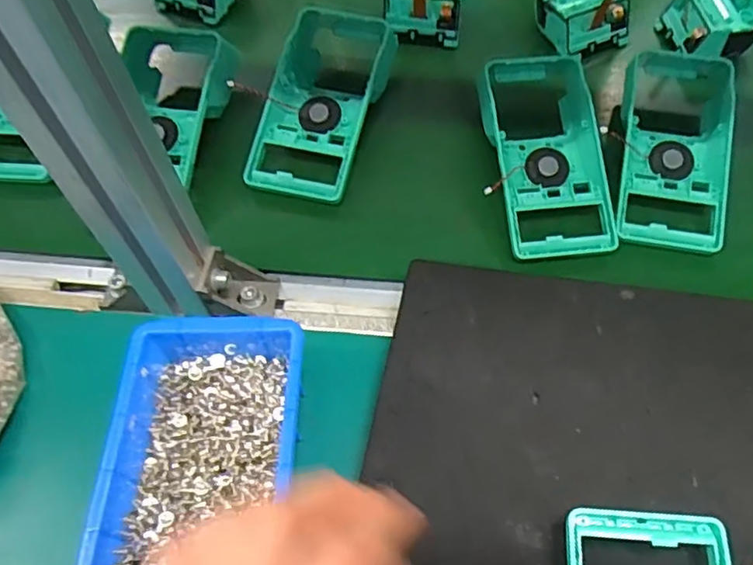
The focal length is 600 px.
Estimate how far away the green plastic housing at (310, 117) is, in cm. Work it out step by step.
Opposite edges: (351, 14), (291, 196)
Actual size: about 16.1 cm
Size in the image = sqrt((351 - 291)^2 + (196 - 14)^2) = 192 px
Depth = focal length * actual size / size in the image = 600 * 16.1 / 192 = 50.3 cm
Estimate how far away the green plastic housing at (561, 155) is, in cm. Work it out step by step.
Opposite edges: (526, 57), (567, 257)
Actual size: about 16.4 cm
Size in the image = sqrt((567 - 526)^2 + (257 - 57)^2) = 204 px
Depth = focal length * actual size / size in the image = 600 * 16.4 / 204 = 48.2 cm
